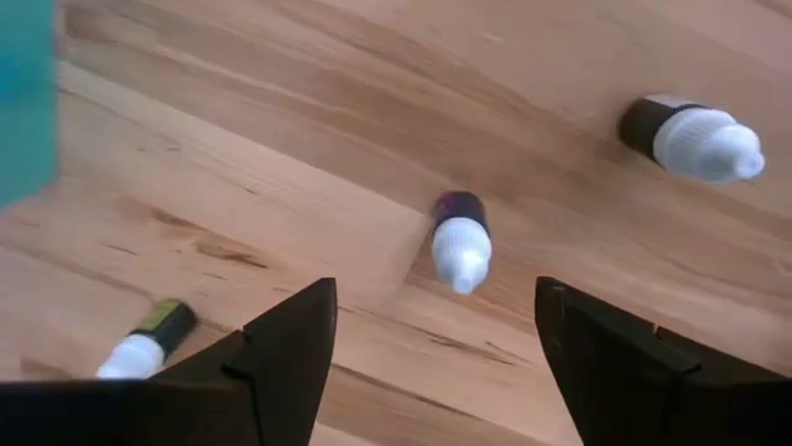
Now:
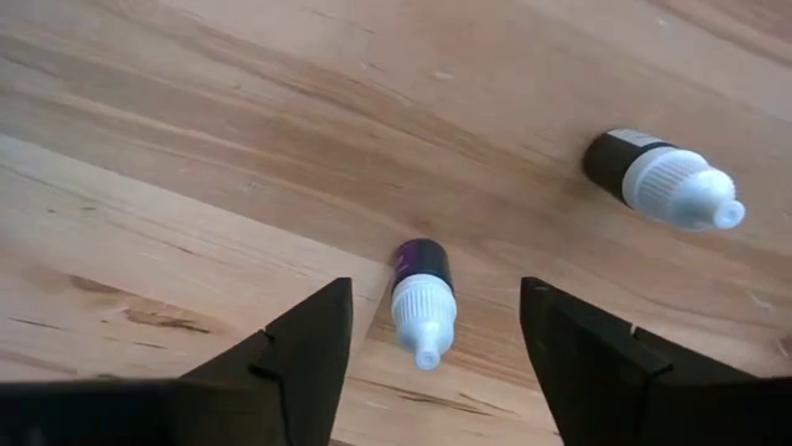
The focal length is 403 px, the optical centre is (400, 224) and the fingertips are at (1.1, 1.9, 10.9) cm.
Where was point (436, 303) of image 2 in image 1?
[473, 241]
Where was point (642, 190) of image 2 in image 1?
[672, 146]
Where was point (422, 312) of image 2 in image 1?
[461, 248]
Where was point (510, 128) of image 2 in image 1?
[552, 90]
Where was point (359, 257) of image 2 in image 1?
[402, 205]
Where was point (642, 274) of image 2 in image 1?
[670, 239]
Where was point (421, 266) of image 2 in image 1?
[461, 212]
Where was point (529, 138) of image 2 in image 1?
[568, 99]
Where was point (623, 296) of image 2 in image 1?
[651, 260]
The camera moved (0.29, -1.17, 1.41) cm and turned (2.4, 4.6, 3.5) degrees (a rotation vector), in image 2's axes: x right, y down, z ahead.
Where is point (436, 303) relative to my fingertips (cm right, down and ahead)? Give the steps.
In image 1: (473, 241)
Lens distortion: small
Corrected for the turn = (473, 241) rotated by (-2.4, -4.6, -3.5) degrees = (442, 254)
Shift in y = 254 - 303 = -49 px
Pixels from centre = 254 - 224 = 30 px
Depth = (focal length * move down - pixels from centre * move ahead) / shift = (403 * (-1.17) - 30 * 1.41) / (-49) = (-471.51 - 42.3) / (-49) = -513.81 / (-49) = 10.5 cm
Right of the camera = (x - centre x) * depth / focal length = (436 - 400) * 10.5 / 403 = 0.9 cm
Down from the camera = (y - centre y) * depth / focal length = (303 - 224) * 10.5 / 403 = 2.1 cm
Offset = (right, down, depth) - fingertips = (0.9, 2.1, 10.5) - (1.1, 1.9, 10.9) = (-0.2, 0.2, -0.4) cm
Between the fingers? yes
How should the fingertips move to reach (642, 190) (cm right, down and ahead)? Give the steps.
In image 1: (672, 146)
Lens distortion: small
Corrected for the turn = (672, 146) rotated by (-2.4, -4.6, -3.5) degrees = (621, 152)
Shift in y = 152 - 190 = -38 px
Pixels from centre = 152 - 224 = -72 px
Depth = (focal length * move down - pixels from centre * move ahead) / shift = (403 * (-1.17) - (-72) * 1.41) / (-38) = (-471.51 - (-101.52)) / (-38) = -369.99 / (-38) = 9.7 cm
Right of the camera = (x - centre x) * depth / focal length = (642 - 400) * 9.7 / 403 = 5.8 cm
Down from the camera = (y - centre y) * depth / focal length = (190 - 224) * 9.7 / 403 = -0.8 cm
Offset = (right, down, depth) - fingertips = (5.8, -0.8, 9.7) - (1.1, 1.9, 10.9) = (4.7, -2.7, -1.2) cm
Between the fingers? no
